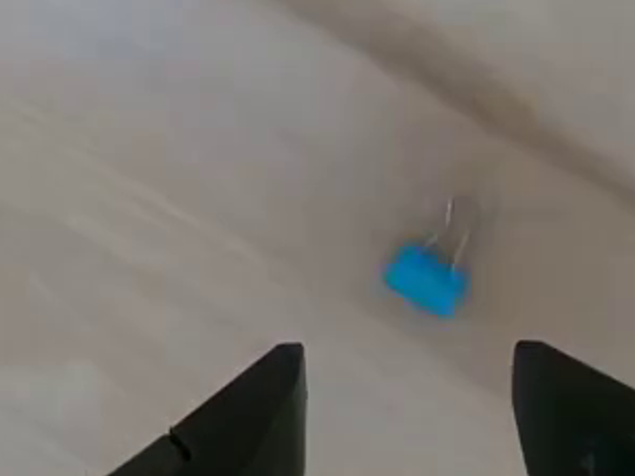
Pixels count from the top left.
**Question:** Assess if the spot at [247, 434] is at a larger distance from the camera than the blue block at pixel [425, 277]. True or false?
**Answer:** false

**Question:** how far is the spot at [614, 166] from the blue block at pixel [425, 277] in real life
I need it in cm. Use a full sentence.
**Answer:** In the real scene, the blue block at pixel [425, 277] and the spot at [614, 166] are separated by 4.2 cm, point to point.

**Question:** how far away is the spot at [576, 309] from the camera in this shot
I need it in cm. Use a full sentence.
**Answer:** Judging by eye, the spot at [576, 309] is 13.5 cm from the camera.

**Question:** the depth at the spot at [614, 166]? I need it in cm. Use a full sentence.
**Answer:** The depth of the spot at [614, 166] is 12.9 cm.

**Question:** Estimate the true distance between the spot at [576, 309] and the spot at [345, 281]. I need it in cm. Use a full sentence.
**Answer:** Measured in 3D, the distance from the spot at [576, 309] to the spot at [345, 281] is 4.8 cm.

